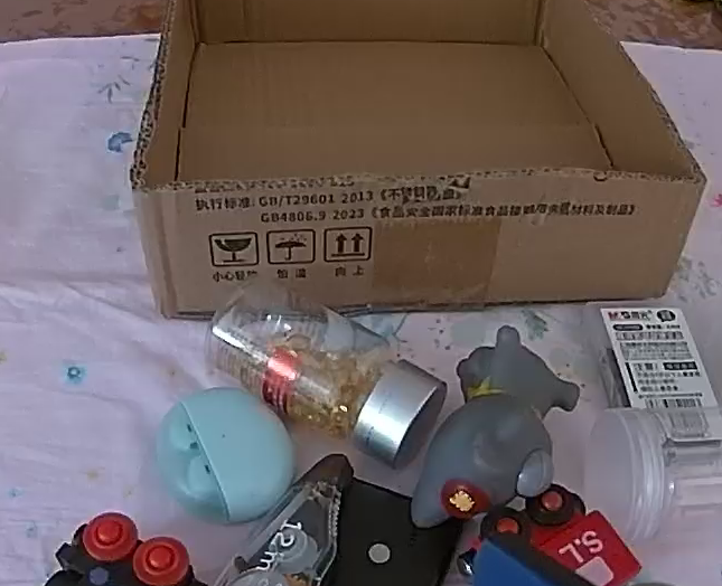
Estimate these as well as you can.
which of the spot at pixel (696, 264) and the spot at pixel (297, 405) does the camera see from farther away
The spot at pixel (696, 264)

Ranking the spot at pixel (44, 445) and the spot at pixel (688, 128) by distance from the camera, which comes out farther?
The spot at pixel (688, 128)

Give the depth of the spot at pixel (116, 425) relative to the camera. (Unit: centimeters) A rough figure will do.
33 centimetres

